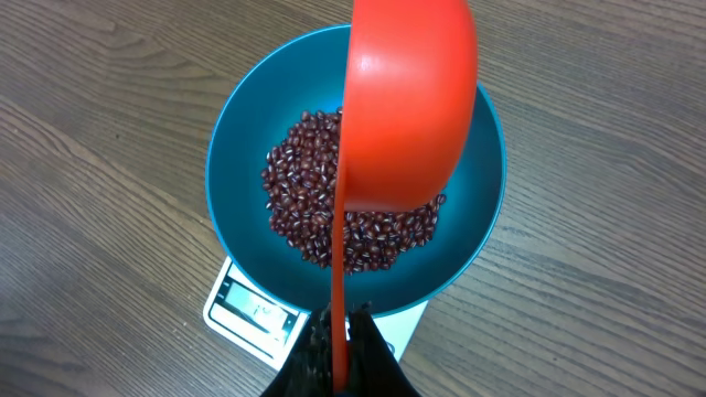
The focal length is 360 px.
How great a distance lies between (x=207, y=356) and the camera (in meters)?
0.295

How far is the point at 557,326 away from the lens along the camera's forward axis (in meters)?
0.259

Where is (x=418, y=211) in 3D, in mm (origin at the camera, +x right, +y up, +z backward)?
(46, -10, -239)

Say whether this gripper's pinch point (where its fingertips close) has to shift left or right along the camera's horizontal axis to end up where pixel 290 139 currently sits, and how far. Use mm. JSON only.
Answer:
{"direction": "left", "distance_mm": 42}

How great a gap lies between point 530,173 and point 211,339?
0.956 feet

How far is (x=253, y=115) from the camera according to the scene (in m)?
0.233

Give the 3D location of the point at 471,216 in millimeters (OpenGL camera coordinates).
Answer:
(71, -12, -209)

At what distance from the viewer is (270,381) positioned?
0.284 m

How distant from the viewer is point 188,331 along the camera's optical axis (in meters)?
0.301

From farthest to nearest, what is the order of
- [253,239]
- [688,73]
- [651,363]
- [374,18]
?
[688,73] → [651,363] → [253,239] → [374,18]

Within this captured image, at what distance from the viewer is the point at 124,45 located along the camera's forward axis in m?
0.362

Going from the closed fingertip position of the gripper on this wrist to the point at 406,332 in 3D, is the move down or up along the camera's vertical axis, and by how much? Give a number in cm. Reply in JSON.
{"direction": "down", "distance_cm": 6.2}

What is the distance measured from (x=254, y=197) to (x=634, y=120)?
0.293 meters

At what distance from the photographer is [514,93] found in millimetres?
292

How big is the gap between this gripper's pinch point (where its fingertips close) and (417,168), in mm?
46

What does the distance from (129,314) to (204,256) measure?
85 millimetres

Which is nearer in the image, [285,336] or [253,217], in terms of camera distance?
[253,217]

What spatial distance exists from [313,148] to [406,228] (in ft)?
0.276

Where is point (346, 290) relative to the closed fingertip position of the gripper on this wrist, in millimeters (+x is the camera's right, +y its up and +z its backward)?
(-2, -24, -131)

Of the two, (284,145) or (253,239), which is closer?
(253,239)

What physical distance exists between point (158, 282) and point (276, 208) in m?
0.151

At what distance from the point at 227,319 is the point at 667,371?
1.040 feet

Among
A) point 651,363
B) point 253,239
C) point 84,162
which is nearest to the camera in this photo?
point 253,239

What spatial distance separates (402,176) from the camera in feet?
0.316

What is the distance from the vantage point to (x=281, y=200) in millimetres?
245

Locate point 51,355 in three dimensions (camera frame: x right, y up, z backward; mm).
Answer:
(-267, -142, -317)

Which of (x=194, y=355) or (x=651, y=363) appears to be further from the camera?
(x=194, y=355)
